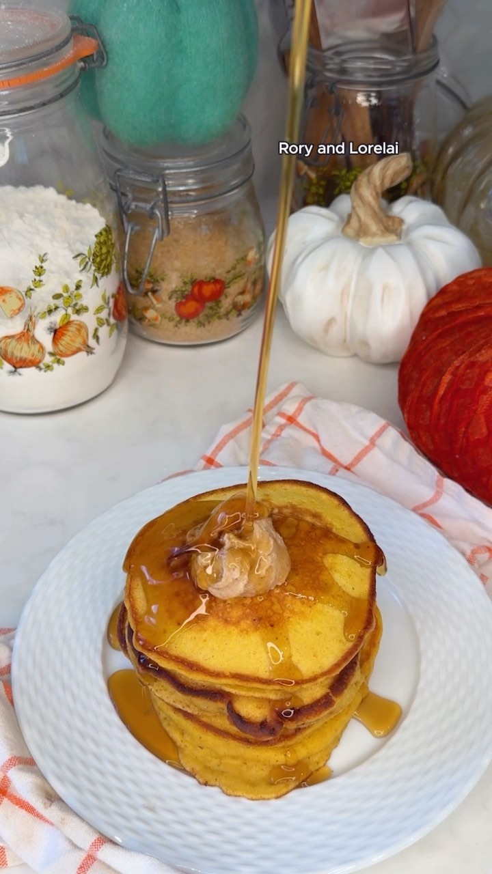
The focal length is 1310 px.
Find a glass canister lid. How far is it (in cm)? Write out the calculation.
Pixel: (186, 164)
Edges: (106, 164), (252, 162)
Span in the image = sqrt((252 - 106)**2 + (164 - 162)**2) = 146 px
Actual span ~ 8.5 cm
Distance from the camera = focal length * actual span / span in the image = 1310 * 8.5 / 146 = 76.3 cm
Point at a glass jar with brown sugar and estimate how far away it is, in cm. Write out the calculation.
Pixel: (189, 237)
Edges: (180, 146), (199, 342)
Span in the image = sqrt((199 - 180)**2 + (342 - 146)**2) = 197 px
Actual span ~ 11.8 cm
Distance from the camera = focal length * actual span / span in the image = 1310 * 11.8 / 197 = 78.5 cm
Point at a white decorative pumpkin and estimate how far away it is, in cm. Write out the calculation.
Pixel: (367, 267)
Edges: (301, 336), (429, 203)
Span in the image = sqrt((429 - 301)**2 + (336 - 203)**2) = 185 px
Actual span ~ 10.9 cm
Distance from the camera = focal length * actual span / span in the image = 1310 * 10.9 / 185 = 77.2 cm
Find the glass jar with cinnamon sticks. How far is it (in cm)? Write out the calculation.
Pixel: (365, 117)
Edges: (298, 208), (433, 38)
Span in the image = sqrt((433 - 298)**2 + (208 - 38)**2) = 217 px
Actual span ~ 13.6 cm
Distance from the camera = focal length * actual span / span in the image = 1310 * 13.6 / 217 = 82.1 cm
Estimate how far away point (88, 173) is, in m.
0.736
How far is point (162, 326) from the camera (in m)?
0.814
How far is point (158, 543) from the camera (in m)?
0.599
